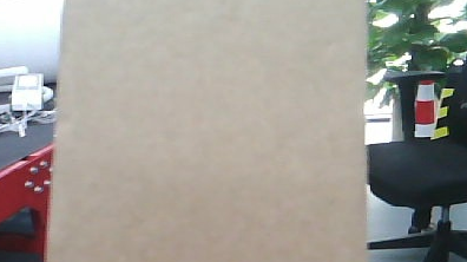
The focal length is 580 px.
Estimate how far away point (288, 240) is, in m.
0.08
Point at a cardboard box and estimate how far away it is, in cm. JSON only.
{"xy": [208, 233], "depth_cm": 8.3}
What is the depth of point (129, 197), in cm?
8.3
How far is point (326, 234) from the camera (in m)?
0.08
